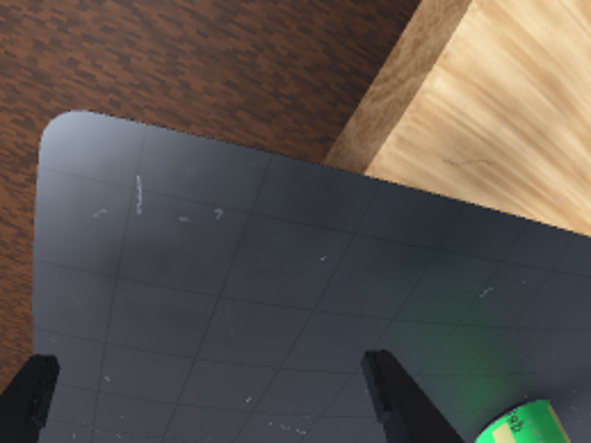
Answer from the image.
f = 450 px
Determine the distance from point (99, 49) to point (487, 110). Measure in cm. 101.2 cm
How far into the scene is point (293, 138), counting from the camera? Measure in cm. 115.2 cm
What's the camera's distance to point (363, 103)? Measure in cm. 13.9 cm
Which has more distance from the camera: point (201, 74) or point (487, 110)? Point (201, 74)
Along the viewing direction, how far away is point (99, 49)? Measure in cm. 91.9 cm
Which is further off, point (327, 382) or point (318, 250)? Point (327, 382)
